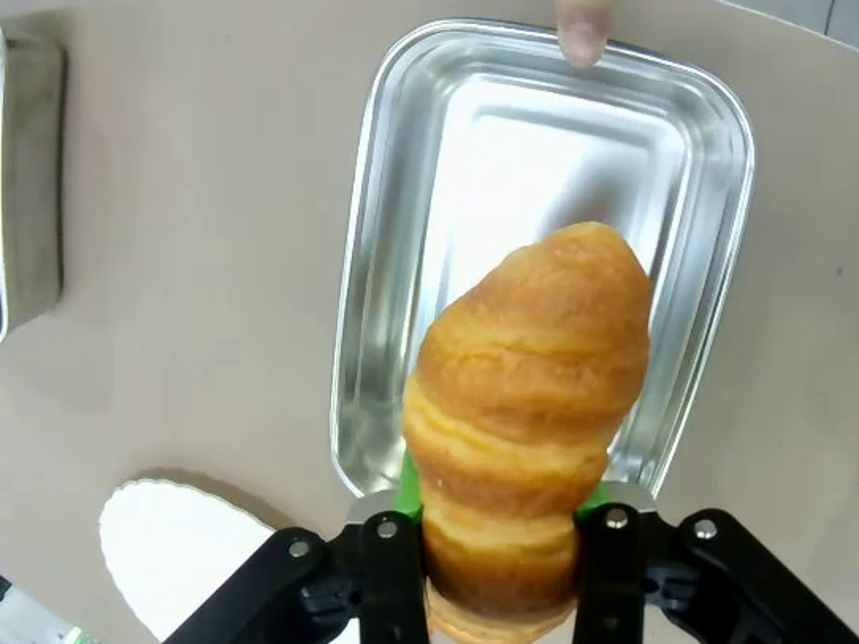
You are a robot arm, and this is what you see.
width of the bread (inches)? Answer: 1.7 inches
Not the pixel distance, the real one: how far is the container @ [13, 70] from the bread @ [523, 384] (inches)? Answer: 11.8 inches
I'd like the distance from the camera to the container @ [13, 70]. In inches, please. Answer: 8.2 inches
